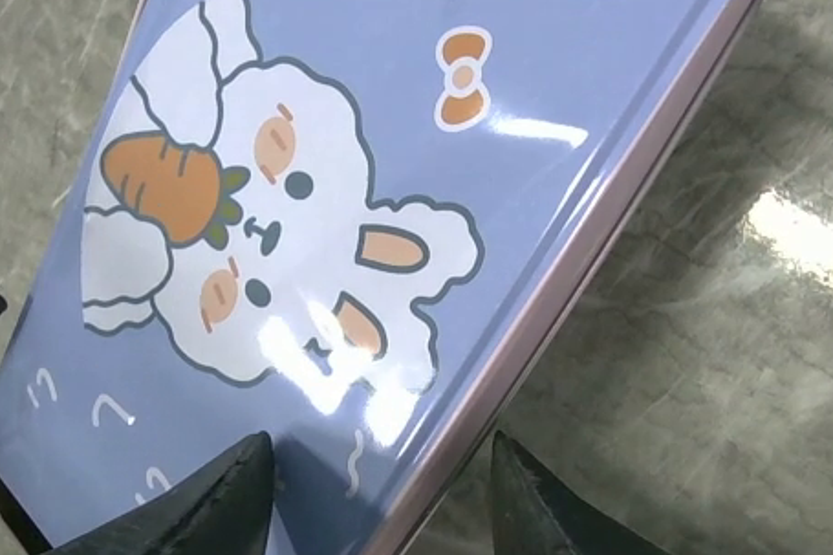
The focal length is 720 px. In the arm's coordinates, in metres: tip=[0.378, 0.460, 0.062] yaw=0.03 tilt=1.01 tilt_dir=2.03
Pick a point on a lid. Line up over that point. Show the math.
Lid: at (357, 140)
Going straight down, the gripper lands at: (379, 453)
Error right in the picture ≈ 0.002 m
Error up in the picture ≈ 0.063 m
Picture right, in the arm's axes = (cos(yaw), sin(yaw)) = (cos(0.03), sin(0.03)) = (1.000, 0.030)
Picture up, in the arm's axes = (-sin(yaw), cos(yaw)) = (-0.030, 1.000)
Move = error right × picture right + error up × picture up = 0.002 × (1.000, 0.030) + 0.063 × (-0.030, 1.000) = (0.000, 0.063) m
New position = tip + move = (0.378, 0.460) + (0.000, 0.063) = (0.378, 0.523) m
Length of the move = √(0.000² + 0.063²) = 0.063 m
Lined up before moving (within 0.02 m)? 0.063 ≥ 0.02, so no
